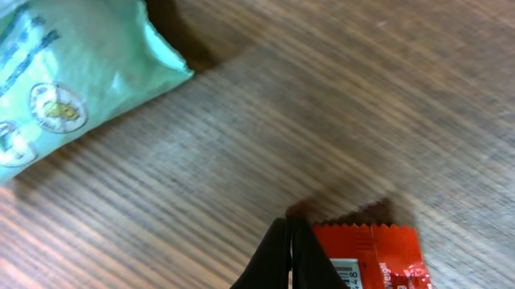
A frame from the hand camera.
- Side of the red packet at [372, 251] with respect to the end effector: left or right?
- For the red packet at [372, 251], it's right.
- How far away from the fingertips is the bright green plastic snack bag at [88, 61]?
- Roughly 7.2 cm.
